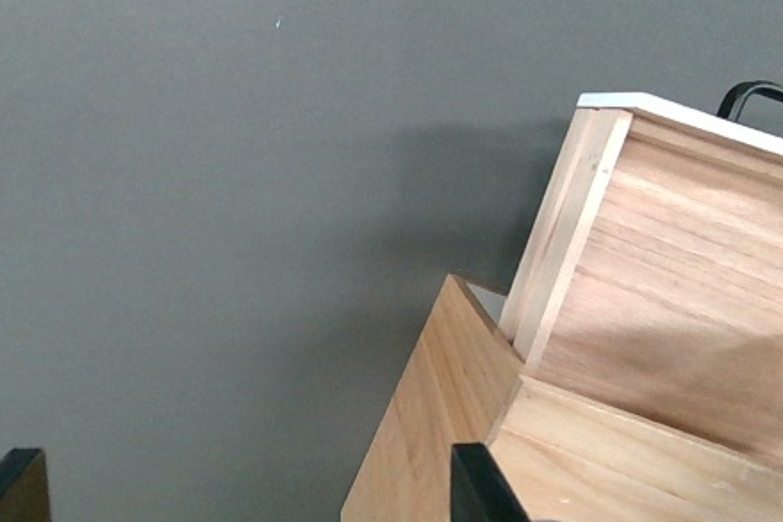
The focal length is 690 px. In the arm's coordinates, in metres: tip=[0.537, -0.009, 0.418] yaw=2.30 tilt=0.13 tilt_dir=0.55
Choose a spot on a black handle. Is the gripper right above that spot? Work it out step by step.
Black handle: at (741, 93)
Spot straight below the gripper: (296, 194)
Gap right in the picture ~ 0.282 m
Gap up in the picture ~ 0.083 m
Picture right, in the arm's axes = (cos(yaw), sin(yaw)) = (cos(2.30), sin(2.30)) = (-0.666, 0.746)
Picture up, in the arm's axes = (-sin(yaw), cos(yaw)) = (-0.746, -0.666)
Move = gap right * picture right + gap up * picture up = 0.282 * (-0.666, 0.746) + 0.083 * (-0.746, -0.666) = (-0.250, 0.155) m
Target = tip + move = (0.537, -0.009) + (-0.250, 0.155) = (0.287, 0.146) m
Length of the move = sqrt((-0.250)**2 + 0.155**2) = 0.294 m
Lined up (within 0.02 m)? 0.294 >= 0.02, so no
